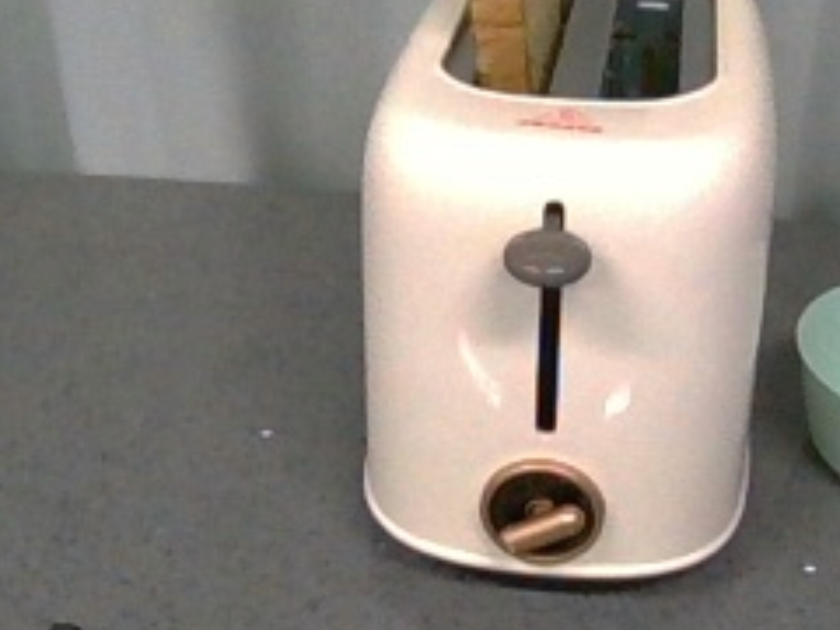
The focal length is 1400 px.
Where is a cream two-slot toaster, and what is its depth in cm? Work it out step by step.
Location: (565, 239)
Endpoints: (365, 266), (764, 266)
Span in pixels = 764 - 365 = 399 px
Physical span ~ 12.0 cm
Distance = focal length * physical span / span in pixels = 1400 * 12.0 / 399 = 42.1 cm
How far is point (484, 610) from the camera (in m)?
0.472
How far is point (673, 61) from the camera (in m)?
0.494
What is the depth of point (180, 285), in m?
0.670
